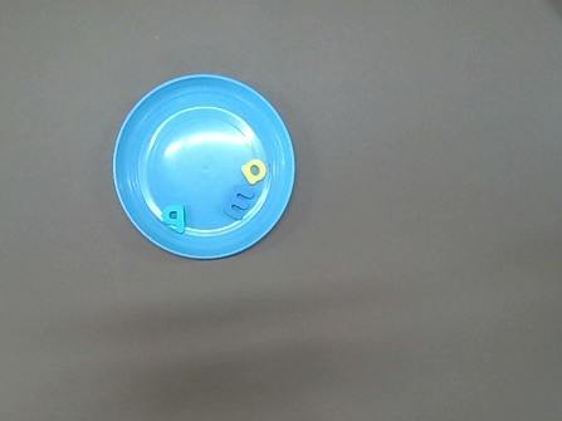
Measure the width of the blue plate from the image. Answer in inches. Roughly is fine. Write numbers in words. -> eight inches
Camera-to-blue plate range? Answer in inches. Roughly is fine. Write numbers in words. -> twenty-one inches
